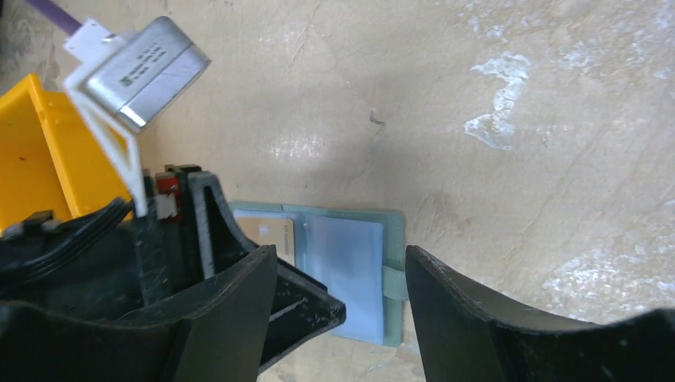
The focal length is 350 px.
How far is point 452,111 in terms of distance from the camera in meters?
0.229

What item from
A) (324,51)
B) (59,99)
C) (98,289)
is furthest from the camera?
(59,99)

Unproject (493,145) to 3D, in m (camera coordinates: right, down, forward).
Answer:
(0.096, -0.033, 0.222)

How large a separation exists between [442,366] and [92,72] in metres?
0.149

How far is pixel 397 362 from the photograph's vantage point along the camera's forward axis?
0.267m

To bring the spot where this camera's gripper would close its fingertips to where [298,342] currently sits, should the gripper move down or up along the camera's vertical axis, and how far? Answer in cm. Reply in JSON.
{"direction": "down", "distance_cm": 5.4}

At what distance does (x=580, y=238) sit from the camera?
0.210m

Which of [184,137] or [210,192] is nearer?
[210,192]

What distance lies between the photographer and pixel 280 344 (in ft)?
0.600

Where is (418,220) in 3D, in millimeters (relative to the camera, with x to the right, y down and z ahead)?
(53, 17, 247)

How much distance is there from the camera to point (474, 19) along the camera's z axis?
21.7cm

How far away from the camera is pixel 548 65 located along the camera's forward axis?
205mm

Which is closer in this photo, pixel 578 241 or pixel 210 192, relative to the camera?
pixel 210 192

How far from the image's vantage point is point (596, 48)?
19.5cm

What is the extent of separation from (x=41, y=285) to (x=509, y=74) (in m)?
0.256

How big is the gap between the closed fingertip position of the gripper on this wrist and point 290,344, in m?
0.071

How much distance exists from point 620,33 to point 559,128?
2.26 inches

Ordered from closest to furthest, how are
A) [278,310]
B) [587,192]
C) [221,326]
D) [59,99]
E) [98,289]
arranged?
1. [221,326]
2. [98,289]
3. [278,310]
4. [587,192]
5. [59,99]

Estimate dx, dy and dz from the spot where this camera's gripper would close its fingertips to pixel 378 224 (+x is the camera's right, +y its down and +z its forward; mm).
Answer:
(26, -6, 97)

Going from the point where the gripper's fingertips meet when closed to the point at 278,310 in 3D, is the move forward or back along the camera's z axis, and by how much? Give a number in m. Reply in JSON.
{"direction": "forward", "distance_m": 0.032}

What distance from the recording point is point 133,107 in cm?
12.3

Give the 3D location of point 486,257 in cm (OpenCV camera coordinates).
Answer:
(9.6, 4.1, 23.2)

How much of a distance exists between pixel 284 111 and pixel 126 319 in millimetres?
228

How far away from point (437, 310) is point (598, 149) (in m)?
0.172

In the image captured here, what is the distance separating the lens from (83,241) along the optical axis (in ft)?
0.443

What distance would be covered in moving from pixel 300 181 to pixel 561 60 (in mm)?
193

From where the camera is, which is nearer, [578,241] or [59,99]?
[578,241]
